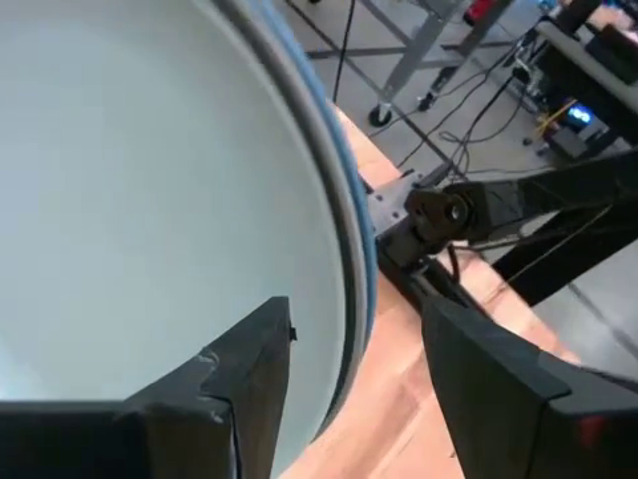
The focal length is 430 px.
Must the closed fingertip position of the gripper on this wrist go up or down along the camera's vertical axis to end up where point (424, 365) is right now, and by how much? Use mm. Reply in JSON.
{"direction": "down", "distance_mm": 110}

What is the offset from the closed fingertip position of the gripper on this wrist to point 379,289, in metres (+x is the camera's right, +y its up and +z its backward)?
(0.057, -0.036, -0.372)

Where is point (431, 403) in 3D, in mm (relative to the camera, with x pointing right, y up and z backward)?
(110, -161, -420)

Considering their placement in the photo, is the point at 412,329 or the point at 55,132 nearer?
the point at 55,132

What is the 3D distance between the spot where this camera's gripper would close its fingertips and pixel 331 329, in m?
0.043

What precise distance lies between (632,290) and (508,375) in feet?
10.184

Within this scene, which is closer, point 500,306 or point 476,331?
point 476,331

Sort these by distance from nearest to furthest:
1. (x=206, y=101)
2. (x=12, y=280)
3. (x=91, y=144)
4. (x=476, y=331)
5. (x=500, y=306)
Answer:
(x=476, y=331) → (x=206, y=101) → (x=91, y=144) → (x=12, y=280) → (x=500, y=306)

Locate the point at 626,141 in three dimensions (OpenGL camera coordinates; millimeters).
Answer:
(547, 173, -761)

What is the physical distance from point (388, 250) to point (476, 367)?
0.406 meters

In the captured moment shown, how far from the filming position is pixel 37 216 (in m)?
0.184

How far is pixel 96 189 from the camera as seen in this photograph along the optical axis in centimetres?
17.2

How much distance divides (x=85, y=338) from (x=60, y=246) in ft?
0.154

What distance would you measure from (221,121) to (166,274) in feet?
0.245

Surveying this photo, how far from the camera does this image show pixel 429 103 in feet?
8.647

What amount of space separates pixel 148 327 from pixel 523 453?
0.550 feet

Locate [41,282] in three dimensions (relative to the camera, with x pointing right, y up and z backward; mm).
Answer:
(-129, -20, -198)

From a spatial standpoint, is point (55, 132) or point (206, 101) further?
point (55, 132)

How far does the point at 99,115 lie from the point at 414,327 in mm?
390

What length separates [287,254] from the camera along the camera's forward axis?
0.148 meters

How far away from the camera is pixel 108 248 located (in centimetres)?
18.3

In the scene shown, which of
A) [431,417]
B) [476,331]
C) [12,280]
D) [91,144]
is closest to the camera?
[476,331]

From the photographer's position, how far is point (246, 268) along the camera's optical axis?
16.1 cm

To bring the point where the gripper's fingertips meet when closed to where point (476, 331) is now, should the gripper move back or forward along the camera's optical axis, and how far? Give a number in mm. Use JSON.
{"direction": "back", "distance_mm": 26}

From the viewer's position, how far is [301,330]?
0.157 meters

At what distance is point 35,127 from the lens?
6.51 inches

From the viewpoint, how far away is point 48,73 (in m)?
0.154
